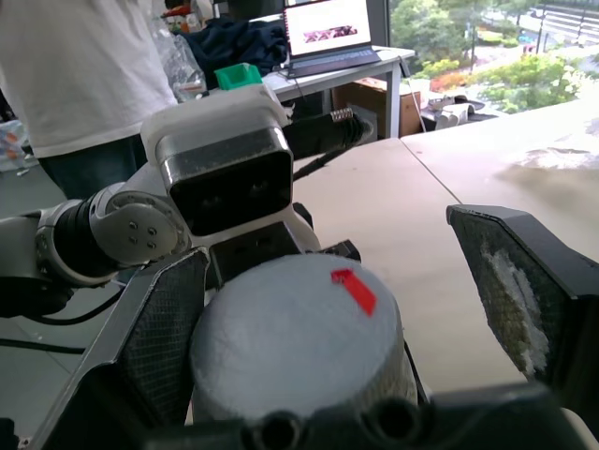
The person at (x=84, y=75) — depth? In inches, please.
36.1 in or so.
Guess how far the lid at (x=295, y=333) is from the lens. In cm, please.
Depth: 8.3 cm.
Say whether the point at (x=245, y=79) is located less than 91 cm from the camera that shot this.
No.
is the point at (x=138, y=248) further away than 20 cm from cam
Yes.
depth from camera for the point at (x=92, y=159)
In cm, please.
Approximately 98.0 cm.
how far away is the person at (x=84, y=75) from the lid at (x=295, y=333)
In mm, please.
It comes to 1070 mm.
